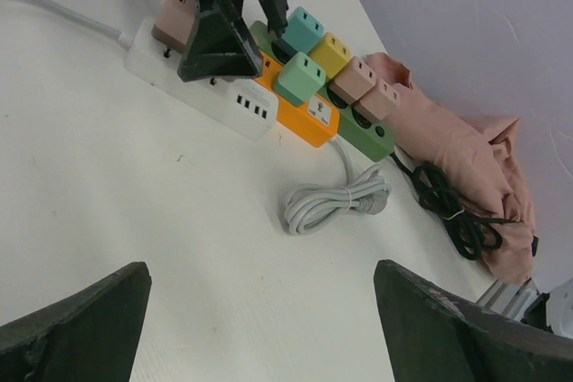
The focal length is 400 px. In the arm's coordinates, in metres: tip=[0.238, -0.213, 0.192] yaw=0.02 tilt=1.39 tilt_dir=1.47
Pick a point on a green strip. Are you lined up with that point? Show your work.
Green strip: at (371, 139)
Where the gripper would land, going straight down: (126, 343)
Offset right in the picture: about 0.272 m
Offset up in the picture: about 0.284 m
Picture right, in the arm's axes = (cos(yaw), sin(yaw)) = (cos(0.02), sin(0.02)) = (1.000, 0.020)
Picture up, in the arm's axes = (-sin(yaw), cos(yaw)) = (-0.020, 1.000)
Move = offset right * picture right + offset up * picture up = 0.272 * (1.000, 0.020) + 0.284 * (-0.020, 1.000) = (0.266, 0.289) m
Target = tip + move = (0.238, -0.213) + (0.266, 0.289) = (0.504, 0.076) m
Distance to move = sqrt(0.266^2 + 0.289^2) = 0.393 m
Lined up (within 0.02 m)? 0.393 >= 0.02, so no
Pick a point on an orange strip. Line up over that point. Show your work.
Orange strip: at (302, 118)
Where the gripper would land, going straight down: (126, 343)
Offset right in the picture: about 0.155 m
Offset up in the picture: about 0.262 m
Picture right, in the arm's axes = (cos(yaw), sin(yaw)) = (cos(0.02), sin(0.02)) = (1.000, 0.020)
Picture up, in the arm's axes = (-sin(yaw), cos(yaw)) = (-0.020, 1.000)
Move = offset right * picture right + offset up * picture up = 0.155 * (1.000, 0.020) + 0.262 * (-0.020, 1.000) = (0.150, 0.265) m
Target = tip + move = (0.238, -0.213) + (0.150, 0.265) = (0.388, 0.052) m
Distance to move = sqrt(0.150^2 + 0.265^2) = 0.305 m
Lined up already (within 0.02 m)? 0.305 >= 0.02, so no
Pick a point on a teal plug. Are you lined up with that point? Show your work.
Teal plug: at (299, 77)
Where the gripper would land, going straight down: (126, 343)
Offset right in the picture: about 0.119 m
Offset up in the picture: about 0.271 m
Picture right, in the arm's axes = (cos(yaw), sin(yaw)) = (cos(0.02), sin(0.02)) = (1.000, 0.020)
Picture up, in the arm's axes = (-sin(yaw), cos(yaw)) = (-0.020, 1.000)
Move = offset right * picture right + offset up * picture up = 0.119 * (1.000, 0.020) + 0.271 * (-0.020, 1.000) = (0.114, 0.273) m
Target = tip + move = (0.238, -0.213) + (0.114, 0.273) = (0.352, 0.060) m
Distance to move = sqrt(0.114^2 + 0.273^2) = 0.296 m
Lined up (within 0.02 m)? 0.296 >= 0.02, so no
